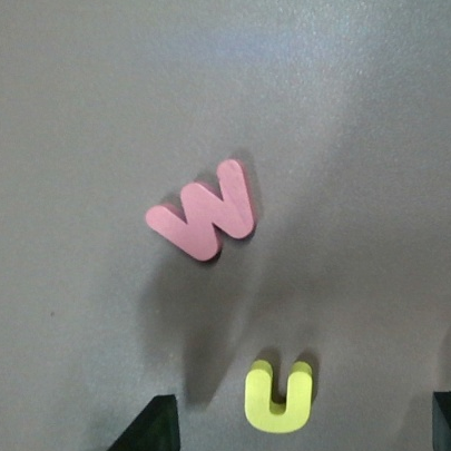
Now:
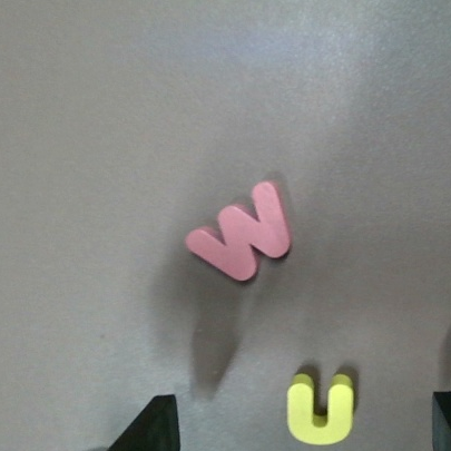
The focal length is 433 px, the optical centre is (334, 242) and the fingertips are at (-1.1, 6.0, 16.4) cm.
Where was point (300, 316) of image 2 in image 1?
[262, 301]
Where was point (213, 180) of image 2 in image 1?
[178, 157]
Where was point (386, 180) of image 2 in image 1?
[369, 172]
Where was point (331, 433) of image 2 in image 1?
[288, 421]
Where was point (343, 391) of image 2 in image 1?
[303, 378]
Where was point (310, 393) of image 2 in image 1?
[269, 379]
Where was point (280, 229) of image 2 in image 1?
[244, 209]
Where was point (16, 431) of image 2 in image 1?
out of view
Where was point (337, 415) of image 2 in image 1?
[295, 403]
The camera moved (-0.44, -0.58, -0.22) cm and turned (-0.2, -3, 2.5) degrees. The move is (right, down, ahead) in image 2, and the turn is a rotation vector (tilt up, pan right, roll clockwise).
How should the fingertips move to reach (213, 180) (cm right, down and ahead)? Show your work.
Same point in image 1: (178, 157)
Lens distortion: small
Without the rotation = (178, 157) rotated by (0.2, 3, -2.5) degrees = (200, 163)
Parallax in y = 163 - 180 = -17 px
Pixels from centre = 163 - 242 = -79 px
Depth = (focal length × move down - pixels from centre × move ahead) / parallax = (433 × (-0.58) - (-79) × (-0.22)) / (-17) = (-251.14 - 17.38) / (-17) = -268.52 / (-17) = 15.8 cm
Right of the camera = (x - centre x) × depth / focal length = (213 - 334) × 15.8 / 433 = -4.4 cm
Down from the camera = (y - centre y) × depth / focal length = (180 - 242) × 15.8 / 433 = -2.3 cm
Offset = (right, down, depth) - fingertips = (-4.4, -2.3, 15.8) - (-1.1, 6.0, 16.4) = (-3.3, -8.3, -0.6) cm
Between the fingers? no
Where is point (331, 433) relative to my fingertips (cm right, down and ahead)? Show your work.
Same point in image 1: (288, 421)
Lens distortion: small
Without the rotation = (288, 421) rotated by (0.2, 3, -2.5) degrees = (319, 420)
Parallax in y = 420 - 433 = -13 px
Pixels from centre = 420 - 242 = 178 px
Depth = (focal length × move down - pixels from centre × move ahead) / parallax = (433 × (-0.58) - 178 × (-0.22)) / (-13) = (-251.14 - (-39.16)) / (-13) = -211.98 / (-13) = 16.3 cm
Right of the camera = (x - centre x) × depth / focal length = (331 - 334) × 16.3 / 433 = -0.1 cm
Down from the camera = (y - centre y) × depth / focal length = (433 - 242) × 16.3 / 433 = 7.2 cm
Offset = (right, down, depth) - fingertips = (-0.1, 7.2, 16.3) - (-1.1, 6.0, 16.4) = (1.0, 1.2, -0.1) cm
Between the fingers? maybe
